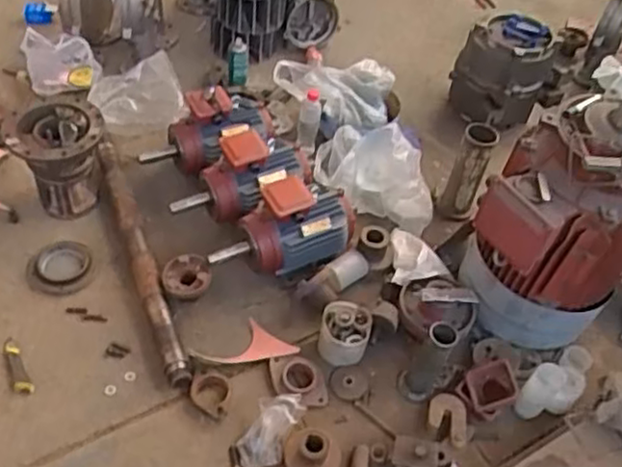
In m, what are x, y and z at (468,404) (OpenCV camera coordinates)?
(0.353, 0.385, 1.546)

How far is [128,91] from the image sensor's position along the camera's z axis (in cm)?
210.3

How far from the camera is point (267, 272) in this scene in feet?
5.634

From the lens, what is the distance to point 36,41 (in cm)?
204.9

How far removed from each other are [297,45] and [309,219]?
970mm

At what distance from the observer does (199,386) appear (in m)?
1.508

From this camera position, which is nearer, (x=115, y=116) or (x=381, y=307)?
(x=381, y=307)

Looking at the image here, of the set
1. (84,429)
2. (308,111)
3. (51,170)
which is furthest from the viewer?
(308,111)

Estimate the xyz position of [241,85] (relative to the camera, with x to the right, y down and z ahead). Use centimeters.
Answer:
(-22.7, -48.2, 223.9)

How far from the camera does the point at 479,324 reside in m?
1.670

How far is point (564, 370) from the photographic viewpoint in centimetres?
151.9

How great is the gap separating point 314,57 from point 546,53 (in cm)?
73.9

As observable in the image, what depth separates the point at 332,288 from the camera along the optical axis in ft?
5.464

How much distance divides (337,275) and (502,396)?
0.471 meters

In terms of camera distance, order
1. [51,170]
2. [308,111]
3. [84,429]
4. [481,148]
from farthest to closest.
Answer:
[308,111]
[481,148]
[51,170]
[84,429]

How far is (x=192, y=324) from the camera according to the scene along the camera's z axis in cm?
157.9

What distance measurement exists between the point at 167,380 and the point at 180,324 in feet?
0.446

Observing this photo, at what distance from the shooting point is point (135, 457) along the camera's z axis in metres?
1.403

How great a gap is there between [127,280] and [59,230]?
258 millimetres

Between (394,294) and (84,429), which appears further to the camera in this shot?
(394,294)

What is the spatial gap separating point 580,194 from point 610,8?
4.551ft

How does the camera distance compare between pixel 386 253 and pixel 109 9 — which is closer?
pixel 386 253

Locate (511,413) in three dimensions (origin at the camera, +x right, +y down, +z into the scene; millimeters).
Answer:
(451, 404, 1548)
